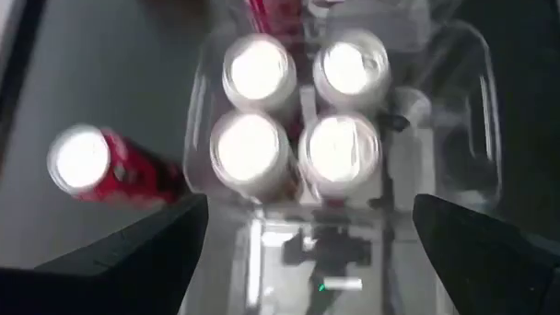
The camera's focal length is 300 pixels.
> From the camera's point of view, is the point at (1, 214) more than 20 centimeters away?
yes
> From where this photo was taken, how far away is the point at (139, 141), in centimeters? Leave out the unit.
39.6
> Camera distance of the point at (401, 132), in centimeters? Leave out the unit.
34.8
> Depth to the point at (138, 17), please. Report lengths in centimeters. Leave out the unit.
44.6
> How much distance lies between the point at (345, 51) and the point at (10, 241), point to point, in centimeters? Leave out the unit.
46.8
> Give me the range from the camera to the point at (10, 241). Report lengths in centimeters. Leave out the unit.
38.7
